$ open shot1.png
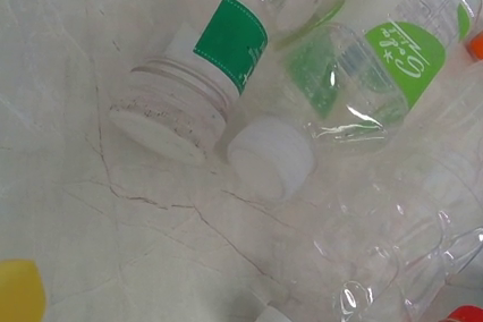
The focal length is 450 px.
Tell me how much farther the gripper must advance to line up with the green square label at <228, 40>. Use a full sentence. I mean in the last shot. In the gripper's forward direction, the gap from the tips to the green square label at <228, 40> measures 3.5 inches.
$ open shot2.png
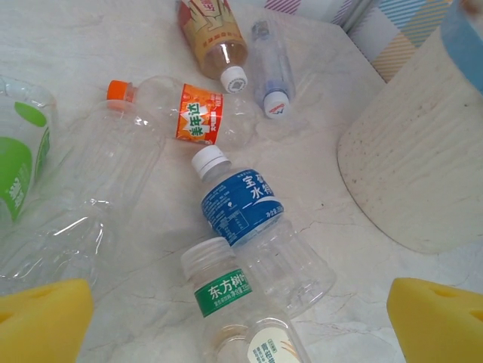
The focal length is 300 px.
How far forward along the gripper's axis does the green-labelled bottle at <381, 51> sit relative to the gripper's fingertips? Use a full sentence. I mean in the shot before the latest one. Along the gripper's pointing direction, the green-labelled bottle at <381, 51> lies ahead of the fingertips by 4.4 inches.
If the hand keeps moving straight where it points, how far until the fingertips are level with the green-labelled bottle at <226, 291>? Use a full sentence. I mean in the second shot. The approach-axis offset between the TCP and the green-labelled bottle at <226, 291> is 3.2 inches.
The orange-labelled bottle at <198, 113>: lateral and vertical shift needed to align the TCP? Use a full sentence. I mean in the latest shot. To point right at the orange-labelled bottle at <198, 113>, I need to shift 1.5 inches left and 0.3 inches up.
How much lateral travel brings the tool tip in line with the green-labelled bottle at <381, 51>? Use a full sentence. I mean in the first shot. The lateral offset of the green-labelled bottle at <381, 51> from the gripper fingertips is 2.0 inches right.
